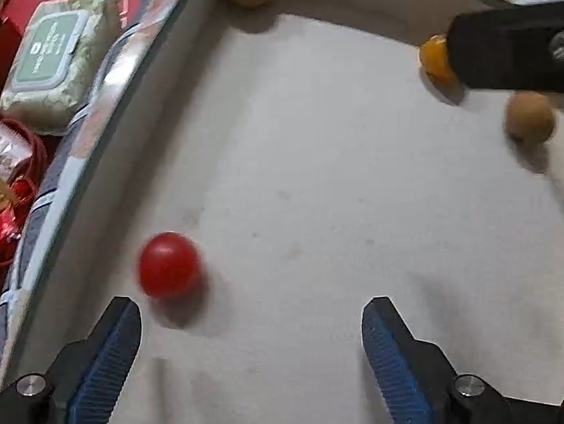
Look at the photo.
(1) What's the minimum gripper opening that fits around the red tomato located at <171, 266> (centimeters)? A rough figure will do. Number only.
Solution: 2
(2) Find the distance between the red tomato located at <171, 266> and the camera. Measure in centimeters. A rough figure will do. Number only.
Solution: 13
